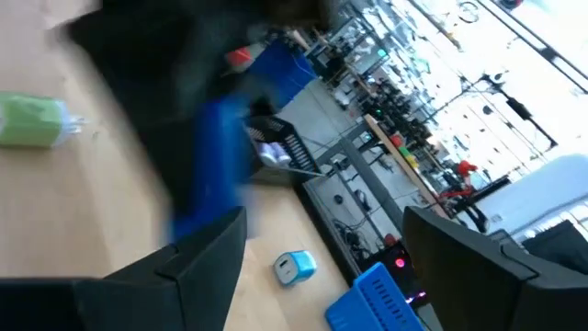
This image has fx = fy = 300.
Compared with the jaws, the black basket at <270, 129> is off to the left.
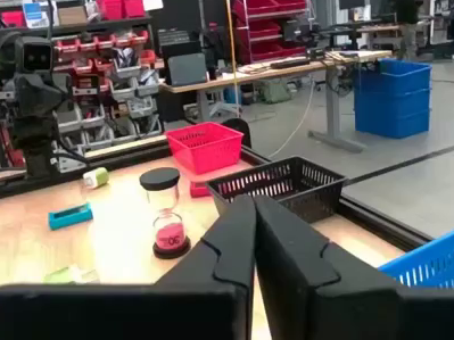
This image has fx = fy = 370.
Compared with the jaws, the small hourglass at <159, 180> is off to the left.
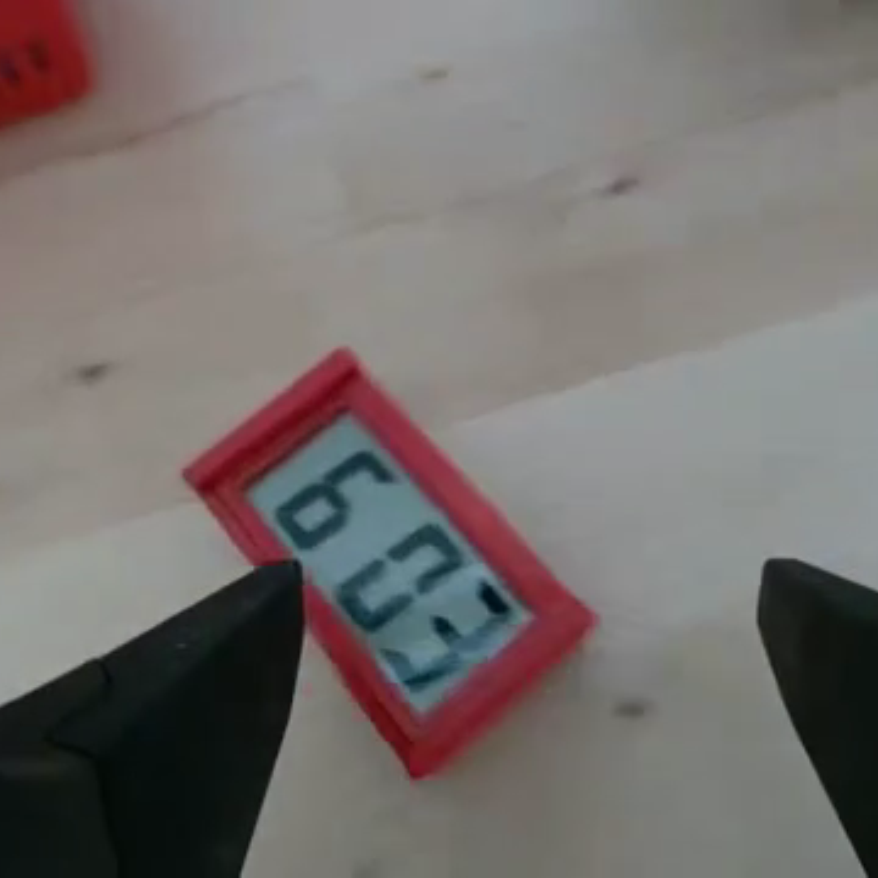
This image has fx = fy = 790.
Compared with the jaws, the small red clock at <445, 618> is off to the left.
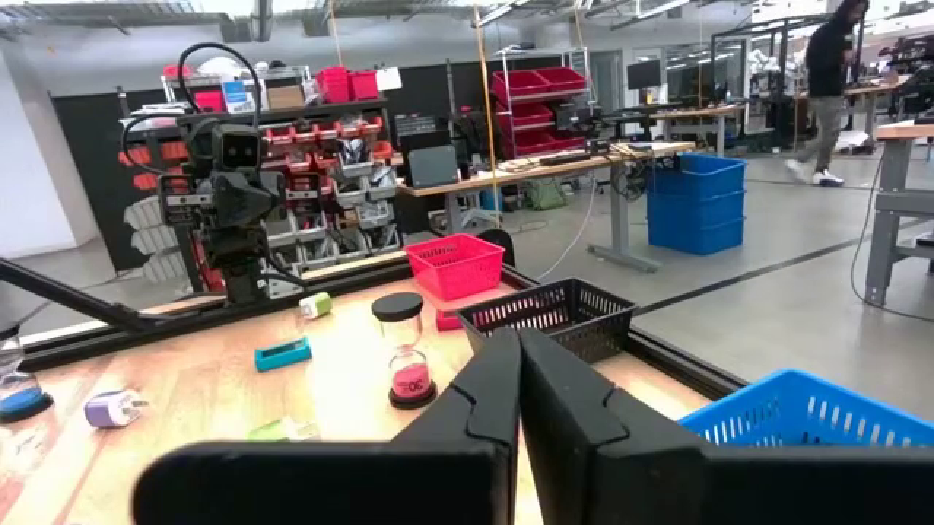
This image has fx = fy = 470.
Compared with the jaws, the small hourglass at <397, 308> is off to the left.
